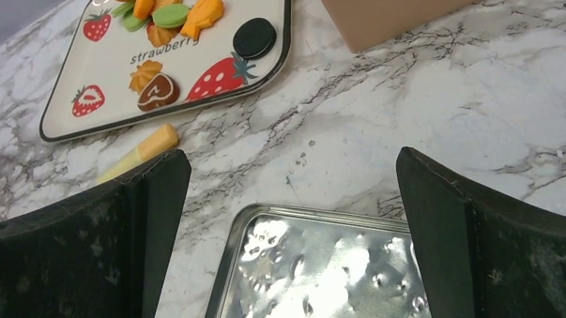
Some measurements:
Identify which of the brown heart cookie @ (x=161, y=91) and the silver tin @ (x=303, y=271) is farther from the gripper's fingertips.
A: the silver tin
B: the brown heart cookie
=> B: the brown heart cookie
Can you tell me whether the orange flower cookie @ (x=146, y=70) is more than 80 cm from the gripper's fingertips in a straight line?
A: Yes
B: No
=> B: No
